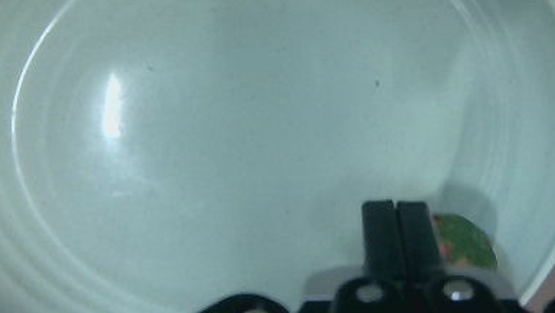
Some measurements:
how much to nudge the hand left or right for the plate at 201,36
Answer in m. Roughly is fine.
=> 0.05 m left
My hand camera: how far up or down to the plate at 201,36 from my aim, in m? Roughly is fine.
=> 0.04 m up
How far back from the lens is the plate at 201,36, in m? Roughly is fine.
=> ~0.19 m
